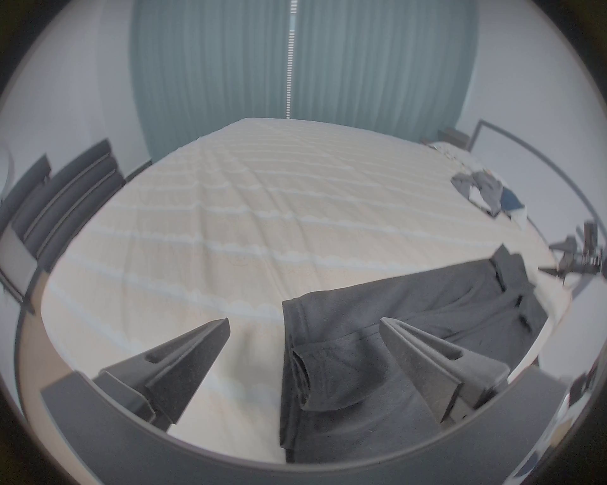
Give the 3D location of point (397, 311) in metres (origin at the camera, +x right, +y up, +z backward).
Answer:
(0.099, -0.071, -0.148)

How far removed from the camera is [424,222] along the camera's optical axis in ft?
0.945

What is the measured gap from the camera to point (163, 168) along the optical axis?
1.225 ft

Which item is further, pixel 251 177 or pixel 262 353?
pixel 251 177

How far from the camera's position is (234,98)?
3.487ft

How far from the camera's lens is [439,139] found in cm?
122.9

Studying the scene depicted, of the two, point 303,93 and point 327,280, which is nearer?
point 327,280

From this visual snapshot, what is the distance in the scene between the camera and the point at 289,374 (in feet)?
0.375

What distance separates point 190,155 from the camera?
43.7 centimetres

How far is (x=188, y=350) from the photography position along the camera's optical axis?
55 mm

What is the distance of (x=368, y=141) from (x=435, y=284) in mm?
786

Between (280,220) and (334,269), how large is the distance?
111mm

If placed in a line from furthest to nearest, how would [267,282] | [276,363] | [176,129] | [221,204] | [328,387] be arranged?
[176,129] > [221,204] > [267,282] > [276,363] > [328,387]

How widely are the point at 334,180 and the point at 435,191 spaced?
13.31 inches

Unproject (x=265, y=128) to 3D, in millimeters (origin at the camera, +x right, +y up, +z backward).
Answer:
(-186, 581, -719)

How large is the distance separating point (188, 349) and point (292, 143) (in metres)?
0.621

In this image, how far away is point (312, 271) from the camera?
0.195 meters

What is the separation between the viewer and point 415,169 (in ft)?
1.697

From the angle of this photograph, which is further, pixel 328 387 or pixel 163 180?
pixel 163 180

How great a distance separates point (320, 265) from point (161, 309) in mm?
194

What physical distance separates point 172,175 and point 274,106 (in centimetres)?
128.0

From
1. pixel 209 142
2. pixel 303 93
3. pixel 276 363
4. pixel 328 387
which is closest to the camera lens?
pixel 328 387

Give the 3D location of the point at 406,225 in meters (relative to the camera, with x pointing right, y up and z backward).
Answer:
(0.195, 0.033, -0.273)
